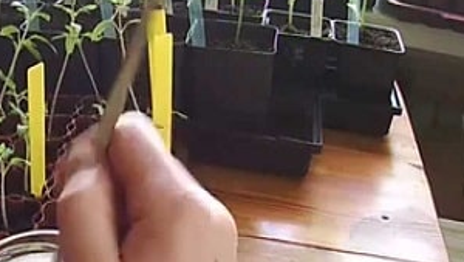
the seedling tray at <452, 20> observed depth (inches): 87.2
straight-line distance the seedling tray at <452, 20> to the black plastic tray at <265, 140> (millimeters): 679
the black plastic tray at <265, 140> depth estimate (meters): 1.650
